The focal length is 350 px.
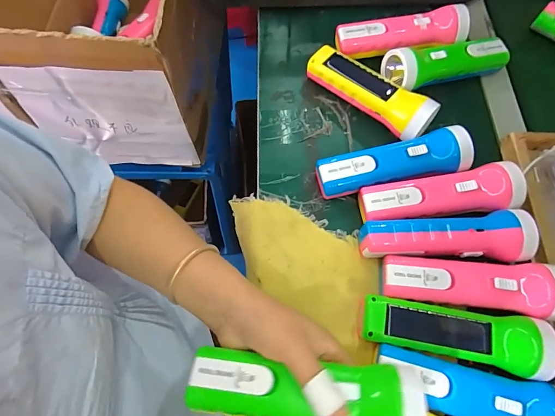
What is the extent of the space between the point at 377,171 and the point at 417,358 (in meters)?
0.18

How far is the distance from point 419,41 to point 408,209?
0.24m

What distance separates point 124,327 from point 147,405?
90 millimetres

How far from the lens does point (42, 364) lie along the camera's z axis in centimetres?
21.7

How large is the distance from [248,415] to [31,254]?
17.7cm

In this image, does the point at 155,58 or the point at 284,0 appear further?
the point at 284,0

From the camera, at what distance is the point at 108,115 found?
0.47m

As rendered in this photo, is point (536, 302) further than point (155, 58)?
No

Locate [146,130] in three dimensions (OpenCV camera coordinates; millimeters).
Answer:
(-185, -109, 494)

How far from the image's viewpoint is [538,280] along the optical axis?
1.058 ft

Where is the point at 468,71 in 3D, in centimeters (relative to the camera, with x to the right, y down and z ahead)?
(24.0, -17.2, 44.0)

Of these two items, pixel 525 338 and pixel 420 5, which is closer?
pixel 525 338

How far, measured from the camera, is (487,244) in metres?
0.34

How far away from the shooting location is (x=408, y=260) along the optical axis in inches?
13.52

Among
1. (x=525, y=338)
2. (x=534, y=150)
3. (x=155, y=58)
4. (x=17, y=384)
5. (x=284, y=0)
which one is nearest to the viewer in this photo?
(x=17, y=384)

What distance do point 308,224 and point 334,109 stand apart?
158 millimetres

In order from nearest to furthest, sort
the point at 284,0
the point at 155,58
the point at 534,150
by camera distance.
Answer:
the point at 155,58 → the point at 534,150 → the point at 284,0

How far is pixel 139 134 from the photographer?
505mm

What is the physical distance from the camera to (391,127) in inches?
16.02

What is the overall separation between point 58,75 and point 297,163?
0.30 metres

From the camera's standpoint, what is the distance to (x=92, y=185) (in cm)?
30.7

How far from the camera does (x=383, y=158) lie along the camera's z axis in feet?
1.23

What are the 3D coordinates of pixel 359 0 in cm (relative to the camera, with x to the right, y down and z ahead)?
(11.7, -29.7, 50.0)
